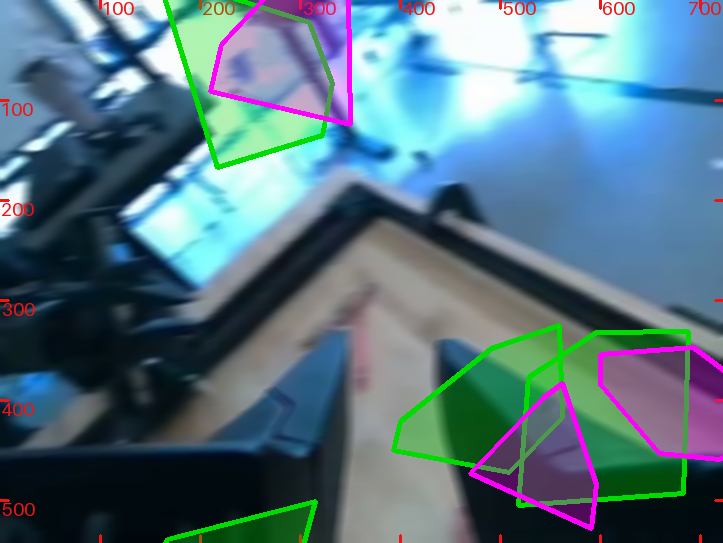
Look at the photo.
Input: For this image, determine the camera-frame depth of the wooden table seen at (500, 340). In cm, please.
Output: Approx. 43.8 centimetres.
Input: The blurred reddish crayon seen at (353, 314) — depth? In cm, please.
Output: Approx. 55.2 centimetres.
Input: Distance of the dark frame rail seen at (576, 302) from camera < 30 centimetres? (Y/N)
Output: N.
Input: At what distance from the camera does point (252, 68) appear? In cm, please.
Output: Approx. 324.7 centimetres.
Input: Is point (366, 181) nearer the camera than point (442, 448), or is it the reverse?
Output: Point (442, 448).
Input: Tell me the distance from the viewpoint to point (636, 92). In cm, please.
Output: Approx. 187.3 centimetres.
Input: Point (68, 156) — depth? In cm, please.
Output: Approx. 92.9 centimetres.
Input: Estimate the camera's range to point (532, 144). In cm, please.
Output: Approx. 197.8 centimetres.
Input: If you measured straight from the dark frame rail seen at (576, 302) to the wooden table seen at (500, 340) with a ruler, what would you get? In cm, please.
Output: Approx. 7.1 centimetres.
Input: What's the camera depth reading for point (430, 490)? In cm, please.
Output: Approx. 38.1 centimetres.
